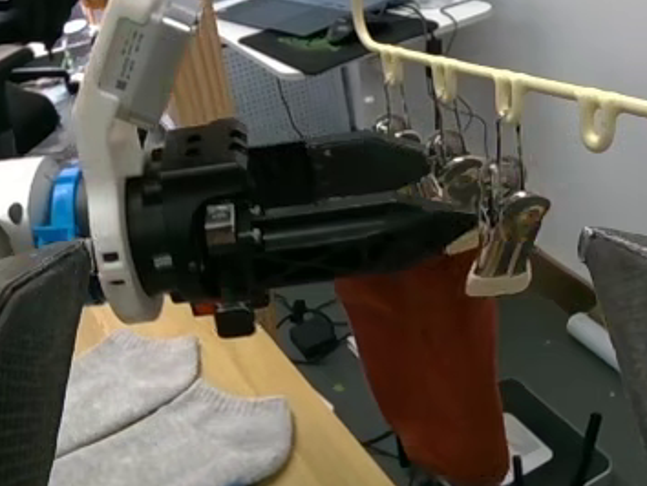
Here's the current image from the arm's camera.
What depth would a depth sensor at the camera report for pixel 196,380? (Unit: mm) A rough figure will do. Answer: about 480 millimeters
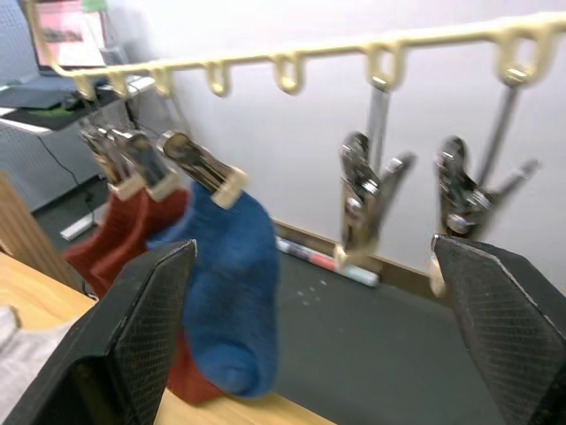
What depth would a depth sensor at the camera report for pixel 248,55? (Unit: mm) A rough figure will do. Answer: about 141 millimeters
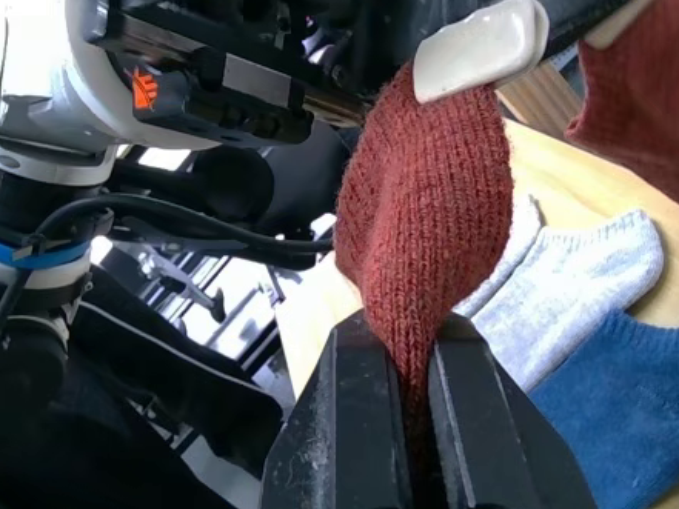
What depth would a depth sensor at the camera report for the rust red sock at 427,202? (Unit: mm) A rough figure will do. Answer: about 82 millimeters
